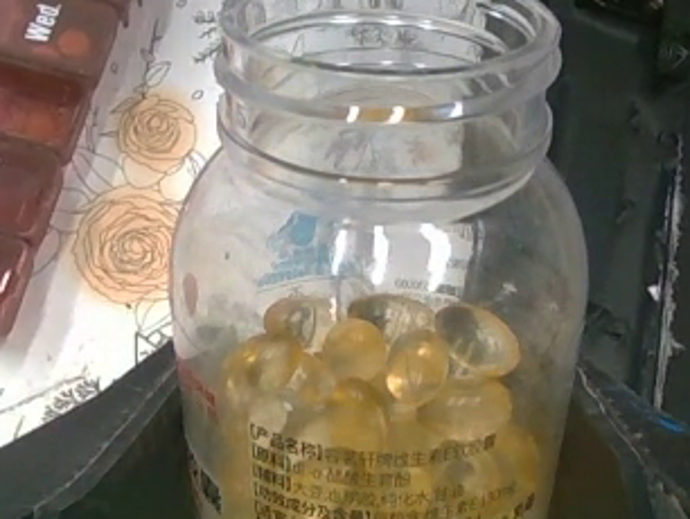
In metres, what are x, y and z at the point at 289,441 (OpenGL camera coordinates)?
(-0.006, -0.020, -0.096)

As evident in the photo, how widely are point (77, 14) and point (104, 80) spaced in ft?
0.08

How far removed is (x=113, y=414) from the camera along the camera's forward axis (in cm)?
10.3

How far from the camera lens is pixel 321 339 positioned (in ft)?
0.30

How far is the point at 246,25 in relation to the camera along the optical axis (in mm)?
91

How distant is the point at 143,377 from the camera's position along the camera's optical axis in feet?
0.38

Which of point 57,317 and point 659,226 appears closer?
point 57,317

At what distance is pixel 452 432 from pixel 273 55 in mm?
44

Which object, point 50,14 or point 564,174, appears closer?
point 50,14

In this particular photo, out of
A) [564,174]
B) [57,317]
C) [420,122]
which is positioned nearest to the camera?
[420,122]

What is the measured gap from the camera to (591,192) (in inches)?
12.98

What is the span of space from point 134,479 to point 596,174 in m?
0.27

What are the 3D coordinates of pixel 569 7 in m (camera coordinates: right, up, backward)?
(0.092, 0.102, -0.355)

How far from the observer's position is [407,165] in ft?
0.28

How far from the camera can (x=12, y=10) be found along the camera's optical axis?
28.1cm

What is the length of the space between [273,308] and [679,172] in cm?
28.4

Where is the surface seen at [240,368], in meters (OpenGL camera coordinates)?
(-0.011, -0.012, -0.096)

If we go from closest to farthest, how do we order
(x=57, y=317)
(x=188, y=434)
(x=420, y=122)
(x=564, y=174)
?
(x=420, y=122), (x=188, y=434), (x=57, y=317), (x=564, y=174)

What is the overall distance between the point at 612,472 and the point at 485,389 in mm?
16

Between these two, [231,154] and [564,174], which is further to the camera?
[564,174]

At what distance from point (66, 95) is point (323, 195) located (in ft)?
0.70

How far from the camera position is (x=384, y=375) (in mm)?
92

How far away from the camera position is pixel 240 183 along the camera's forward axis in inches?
3.66
